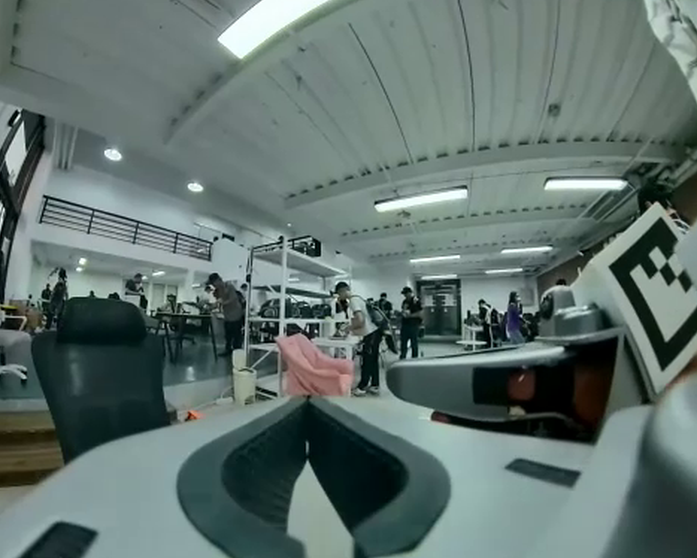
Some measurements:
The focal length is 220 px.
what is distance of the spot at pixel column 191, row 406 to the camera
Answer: 1.770m
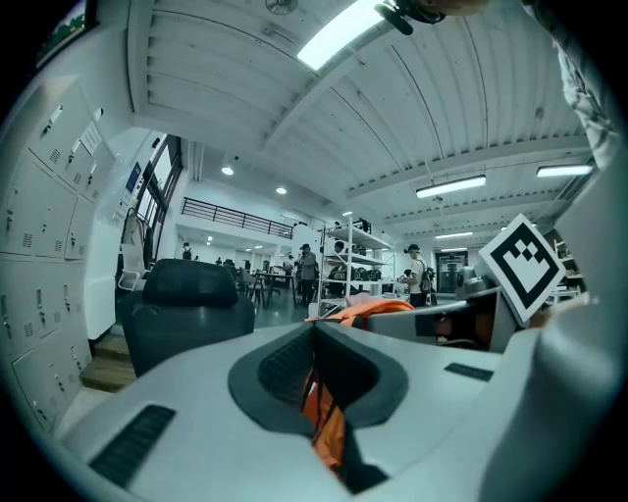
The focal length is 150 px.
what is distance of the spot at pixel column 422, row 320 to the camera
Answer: 0.100m
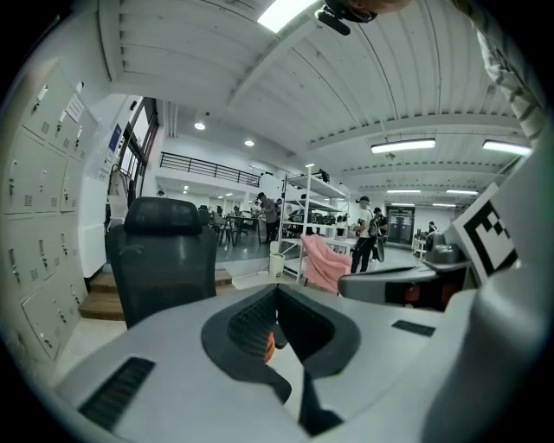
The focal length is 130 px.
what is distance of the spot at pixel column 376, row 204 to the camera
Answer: 4.415m
